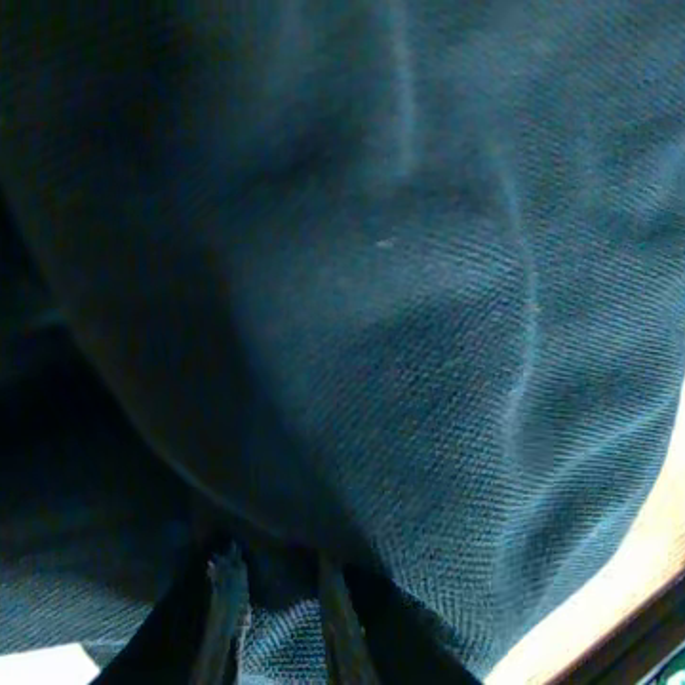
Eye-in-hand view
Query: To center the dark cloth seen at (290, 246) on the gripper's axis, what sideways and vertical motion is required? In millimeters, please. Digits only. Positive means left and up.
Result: [-2, 42]
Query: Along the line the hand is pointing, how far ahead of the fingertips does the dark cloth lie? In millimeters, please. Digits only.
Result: 26
